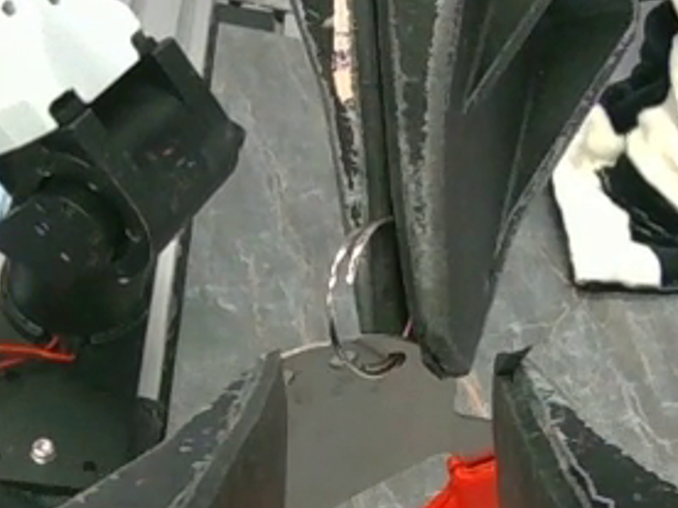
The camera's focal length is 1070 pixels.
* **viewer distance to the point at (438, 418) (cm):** 17.2
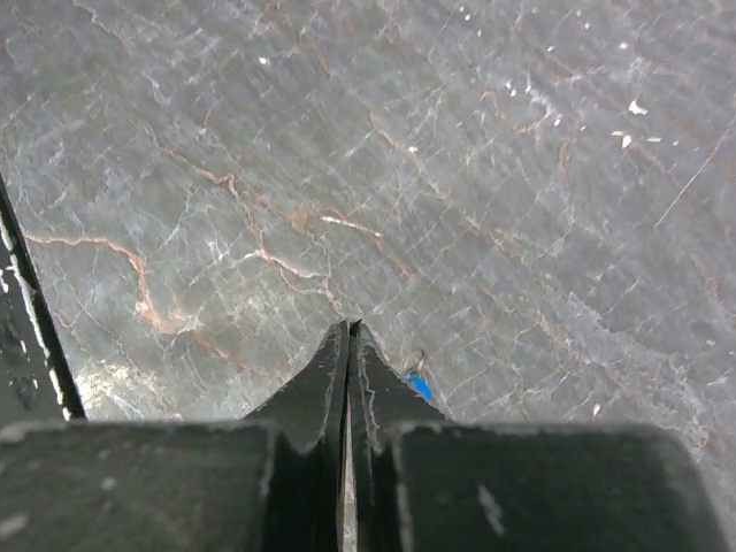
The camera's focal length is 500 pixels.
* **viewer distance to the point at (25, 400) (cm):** 23.2
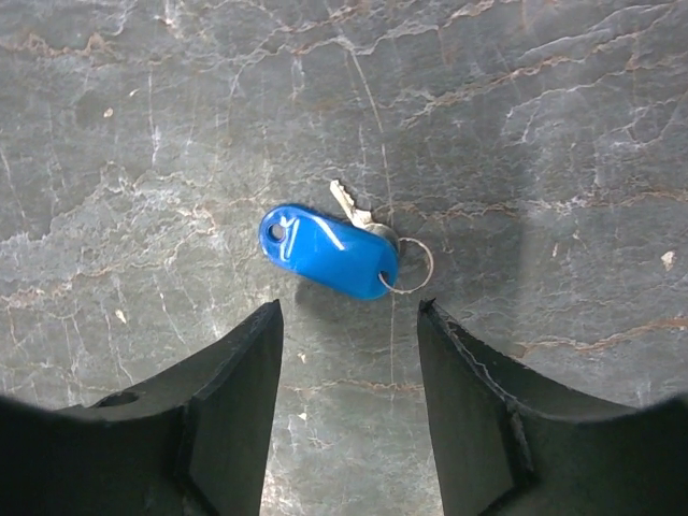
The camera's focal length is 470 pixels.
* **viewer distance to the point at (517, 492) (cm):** 6.1
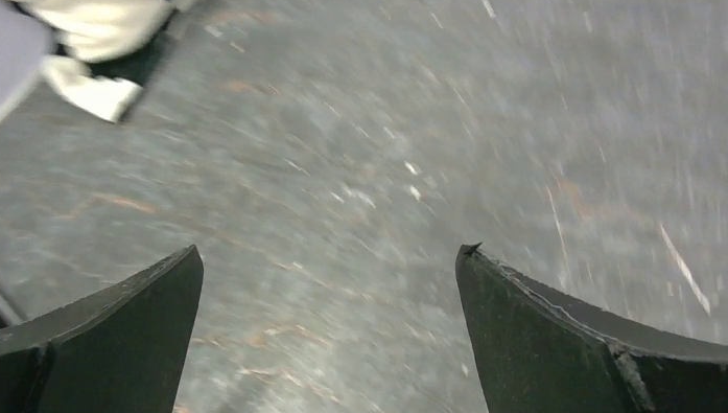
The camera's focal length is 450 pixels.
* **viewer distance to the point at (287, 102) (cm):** 48.7
